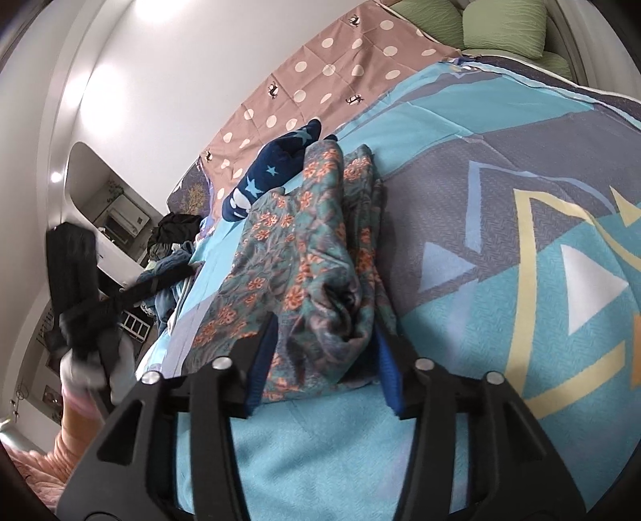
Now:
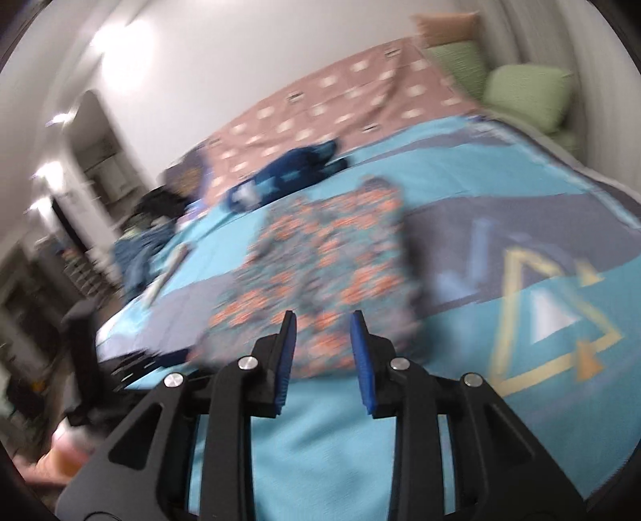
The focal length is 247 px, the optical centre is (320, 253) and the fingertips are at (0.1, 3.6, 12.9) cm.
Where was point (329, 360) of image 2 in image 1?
[293, 378]
